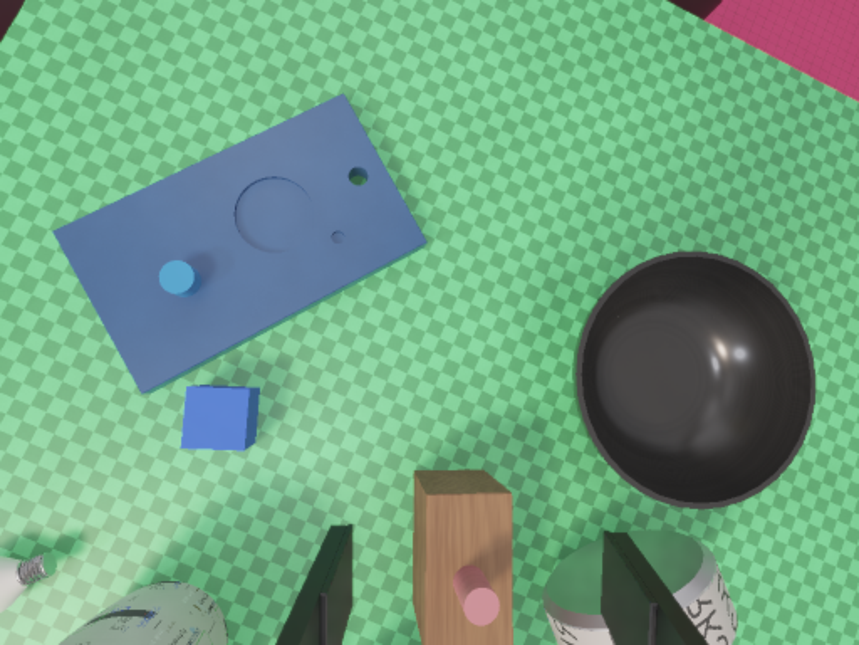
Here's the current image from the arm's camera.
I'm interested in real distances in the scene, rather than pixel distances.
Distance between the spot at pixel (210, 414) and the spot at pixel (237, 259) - 3.2 inches
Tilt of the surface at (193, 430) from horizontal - 0 degrees
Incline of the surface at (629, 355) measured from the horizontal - 0 degrees
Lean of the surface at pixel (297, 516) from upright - 90 degrees
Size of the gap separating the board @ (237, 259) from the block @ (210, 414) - 0.4 inches
